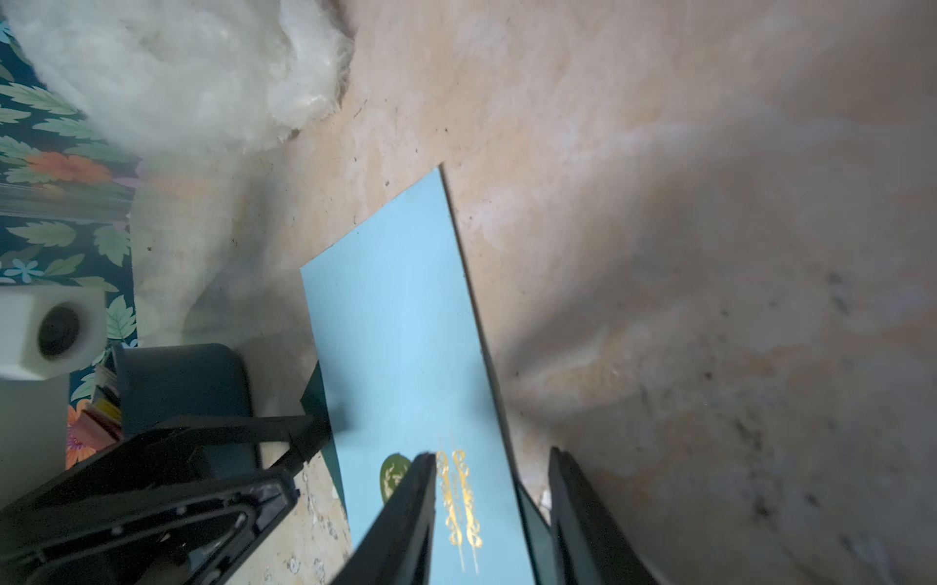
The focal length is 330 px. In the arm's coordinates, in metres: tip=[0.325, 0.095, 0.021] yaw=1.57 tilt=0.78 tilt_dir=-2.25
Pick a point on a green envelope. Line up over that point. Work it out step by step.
Green envelope: at (532, 512)
Spot straight below the gripper: (513, 450)
Gap right in the image: about 0.007 m
Gap up in the image: about -0.016 m
Image right, in the arm's axes = (cos(yaw), sin(yaw)) = (cos(1.57), sin(1.57)) = (0.001, 1.000)
Image up, in the arm's axes = (-sin(yaw), cos(yaw)) = (-1.000, 0.001)
Move = gap right * image right + gap up * image up = 0.007 * (0.001, 1.000) + (-0.016) * (-1.000, 0.001) = (0.016, 0.007) m
New position = tip + move = (0.325, 0.095) + (0.016, 0.007) = (0.341, 0.102) m
Distance to move = sqrt(0.016^2 + 0.007^2) = 0.017 m
Already lined up (within 0.02 m)? 0.017 < 0.02, so yes
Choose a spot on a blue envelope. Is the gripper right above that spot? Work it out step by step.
Blue envelope: at (405, 330)
Spot straight below the gripper: (513, 450)
Gap right in the image: about -0.053 m
Gap up in the image: about 0.033 m
Image right, in the arm's axes = (cos(yaw), sin(yaw)) = (cos(1.57), sin(1.57)) = (0.001, 1.000)
Image up, in the arm's axes = (-sin(yaw), cos(yaw)) = (-1.000, 0.001)
Move = gap right * image right + gap up * image up = -0.053 * (0.001, 1.000) + 0.033 * (-1.000, 0.001) = (-0.033, -0.053) m
New position = tip + move = (0.325, 0.095) + (-0.033, -0.053) = (0.292, 0.042) m
Distance to move = sqrt((-0.033)^2 + (-0.053)^2) = 0.062 m
Lined up (within 0.02 m)? 0.062 >= 0.02, so no
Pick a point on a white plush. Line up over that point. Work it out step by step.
White plush: at (177, 65)
Spot straight below the gripper: (513, 450)
Gap right in the image: about -0.125 m
Gap up in the image: about 0.134 m
Image right, in the arm's axes = (cos(yaw), sin(yaw)) = (cos(1.57), sin(1.57)) = (0.001, 1.000)
Image up, in the arm's axes = (-sin(yaw), cos(yaw)) = (-1.000, 0.001)
Move = gap right * image right + gap up * image up = -0.125 * (0.001, 1.000) + 0.134 * (-1.000, 0.001) = (-0.134, -0.125) m
New position = tip + move = (0.325, 0.095) + (-0.134, -0.125) = (0.191, -0.030) m
Distance to move = sqrt((-0.134)^2 + (-0.125)^2) = 0.183 m
Already lined up (within 0.02 m)? 0.183 >= 0.02, so no
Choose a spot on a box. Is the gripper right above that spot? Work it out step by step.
Box: at (188, 380)
Spot straight below the gripper: (513, 450)
Gap right in the image: about -0.229 m
Gap up in the image: about -0.010 m (measured in the arm's xy plane; from this camera angle, the point appears above the landing spot)
Image right, in the arm's axes = (cos(yaw), sin(yaw)) = (cos(1.57), sin(1.57)) = (0.001, 1.000)
Image up, in the arm's axes = (-sin(yaw), cos(yaw)) = (-1.000, 0.001)
Move = gap right * image right + gap up * image up = -0.229 * (0.001, 1.000) + (-0.010) * (-1.000, 0.001) = (0.010, -0.229) m
New position = tip + move = (0.325, 0.095) + (0.010, -0.229) = (0.335, -0.134) m
Distance to move = sqrt(0.010^2 + (-0.229)^2) = 0.229 m
Lined up (within 0.02 m)? 0.229 >= 0.02, so no
